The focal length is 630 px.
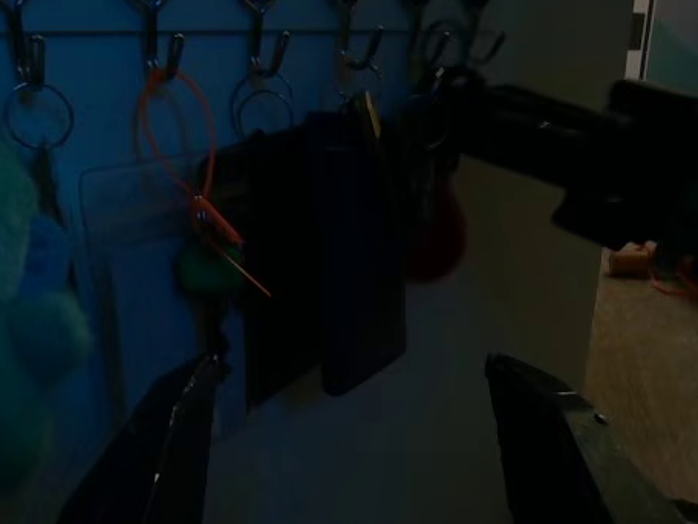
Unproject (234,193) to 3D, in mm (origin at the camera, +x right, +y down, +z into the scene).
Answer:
(-40, -23, 216)

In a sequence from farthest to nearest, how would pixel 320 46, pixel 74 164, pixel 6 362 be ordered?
1. pixel 320 46
2. pixel 74 164
3. pixel 6 362

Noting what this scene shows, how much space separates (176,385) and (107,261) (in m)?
0.107

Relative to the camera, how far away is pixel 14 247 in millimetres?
142

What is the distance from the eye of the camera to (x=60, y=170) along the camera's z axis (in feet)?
0.592

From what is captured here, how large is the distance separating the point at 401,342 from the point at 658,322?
501 mm

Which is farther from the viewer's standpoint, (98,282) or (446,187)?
(446,187)

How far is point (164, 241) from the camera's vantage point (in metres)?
0.200

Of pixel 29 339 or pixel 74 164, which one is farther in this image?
pixel 74 164

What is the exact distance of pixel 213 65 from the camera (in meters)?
0.214

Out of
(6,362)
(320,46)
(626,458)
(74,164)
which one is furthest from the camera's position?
(320,46)

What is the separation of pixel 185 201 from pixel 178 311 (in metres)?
0.037

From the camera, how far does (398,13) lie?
0.898ft

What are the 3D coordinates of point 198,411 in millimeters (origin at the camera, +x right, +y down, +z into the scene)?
(-24, 24, 97)

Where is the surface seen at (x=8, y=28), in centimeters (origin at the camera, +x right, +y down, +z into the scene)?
(-8.9, -6.1, 16.2)

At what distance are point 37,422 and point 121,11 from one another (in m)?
0.120

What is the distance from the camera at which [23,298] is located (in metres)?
0.145

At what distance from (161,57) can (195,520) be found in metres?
0.153

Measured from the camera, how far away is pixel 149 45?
0.194m

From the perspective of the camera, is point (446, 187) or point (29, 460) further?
point (446, 187)

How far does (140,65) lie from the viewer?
0.634 feet

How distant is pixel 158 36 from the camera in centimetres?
19.6

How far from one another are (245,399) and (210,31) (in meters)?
0.132
